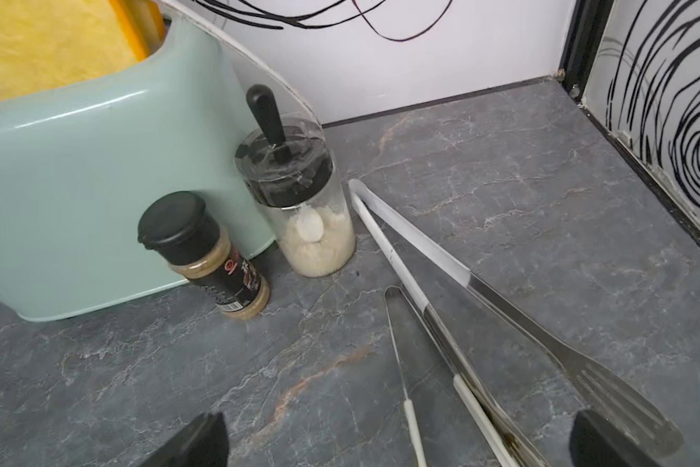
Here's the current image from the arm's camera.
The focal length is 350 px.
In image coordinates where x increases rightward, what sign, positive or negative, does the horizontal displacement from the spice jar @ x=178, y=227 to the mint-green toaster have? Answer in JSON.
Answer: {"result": "negative"}
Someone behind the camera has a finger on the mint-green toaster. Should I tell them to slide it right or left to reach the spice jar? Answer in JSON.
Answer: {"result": "right"}
